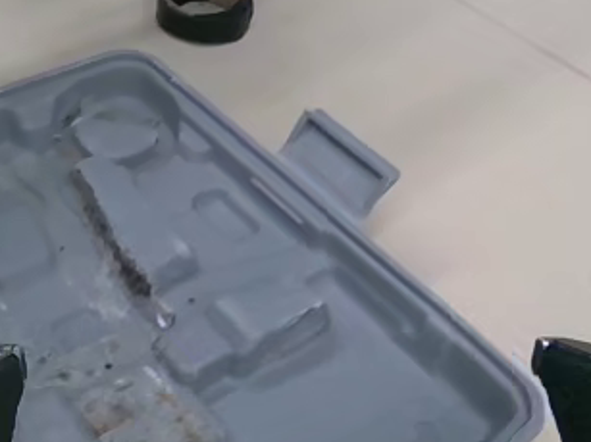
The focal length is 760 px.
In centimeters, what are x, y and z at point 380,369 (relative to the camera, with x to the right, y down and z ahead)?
(2.4, 4.3, 21.7)

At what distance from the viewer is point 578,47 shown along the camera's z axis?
0.388 metres

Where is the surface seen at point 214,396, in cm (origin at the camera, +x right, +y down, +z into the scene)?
(-2.2, 4.8, 20.1)

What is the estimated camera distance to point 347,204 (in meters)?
0.242

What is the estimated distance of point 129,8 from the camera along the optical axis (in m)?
0.351

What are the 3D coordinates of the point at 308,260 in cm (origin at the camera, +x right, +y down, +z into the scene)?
(0.4, 1.3, 23.9)

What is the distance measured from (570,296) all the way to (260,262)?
108 millimetres

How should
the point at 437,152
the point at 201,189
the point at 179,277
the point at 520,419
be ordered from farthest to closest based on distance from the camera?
the point at 437,152
the point at 201,189
the point at 179,277
the point at 520,419

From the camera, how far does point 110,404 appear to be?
0.637ft

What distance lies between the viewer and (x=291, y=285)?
22.1 centimetres

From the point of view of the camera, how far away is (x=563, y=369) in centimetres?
9.6

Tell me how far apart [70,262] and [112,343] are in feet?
0.111

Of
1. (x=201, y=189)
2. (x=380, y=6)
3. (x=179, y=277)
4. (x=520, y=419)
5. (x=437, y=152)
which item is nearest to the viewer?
(x=520, y=419)

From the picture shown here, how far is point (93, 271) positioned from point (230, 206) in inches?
2.03

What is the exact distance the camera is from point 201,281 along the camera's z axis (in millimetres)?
227

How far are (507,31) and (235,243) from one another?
0.703 ft

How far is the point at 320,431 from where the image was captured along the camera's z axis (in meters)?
0.200

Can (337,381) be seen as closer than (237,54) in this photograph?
Yes

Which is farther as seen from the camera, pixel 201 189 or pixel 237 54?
pixel 237 54

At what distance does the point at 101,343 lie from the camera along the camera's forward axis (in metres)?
0.208

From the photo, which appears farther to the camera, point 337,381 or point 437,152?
point 437,152

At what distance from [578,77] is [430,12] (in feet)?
0.252

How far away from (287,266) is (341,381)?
4.3cm
